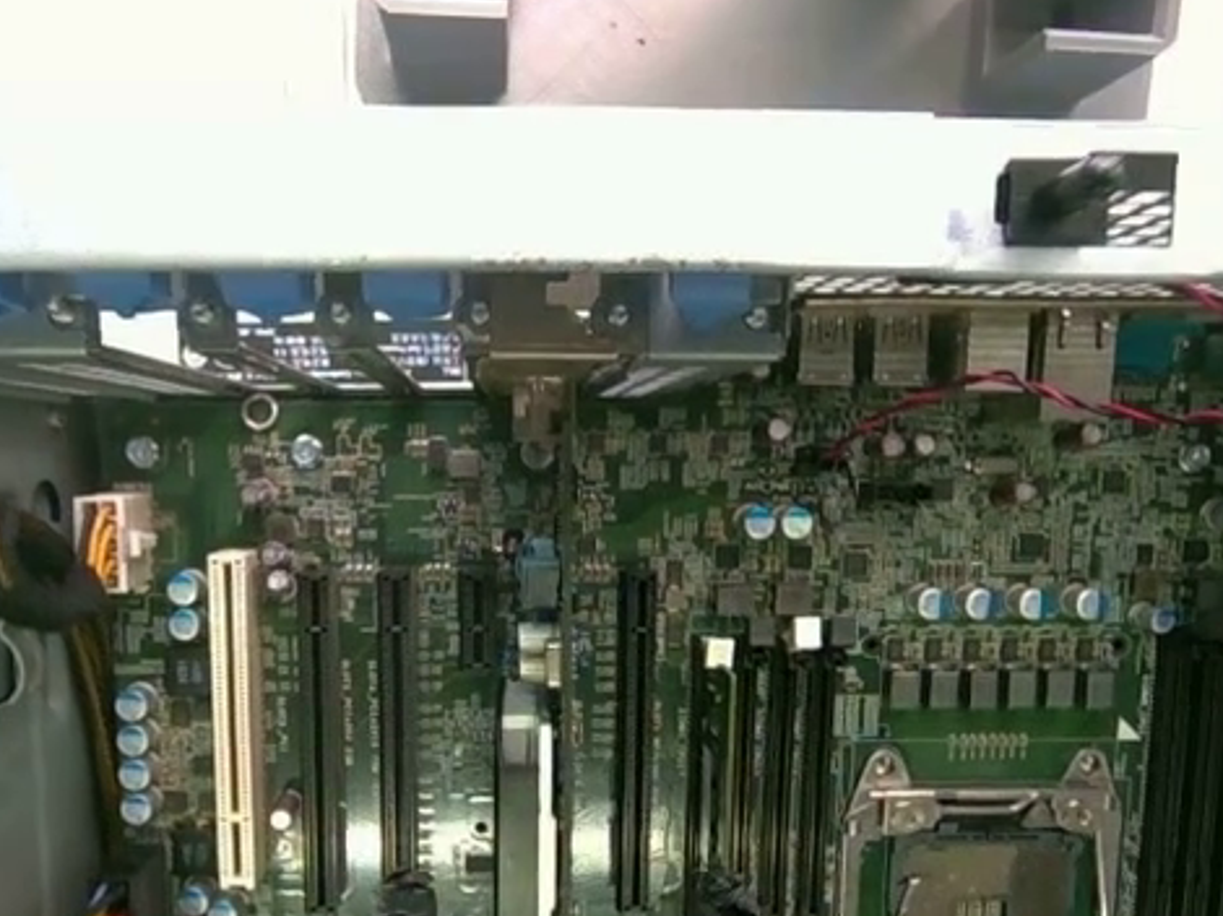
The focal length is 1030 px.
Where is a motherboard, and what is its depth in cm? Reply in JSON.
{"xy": [810, 625], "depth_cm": 24.8}
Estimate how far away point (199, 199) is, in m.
0.108
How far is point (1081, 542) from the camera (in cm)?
26.5
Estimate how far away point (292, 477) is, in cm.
26.0
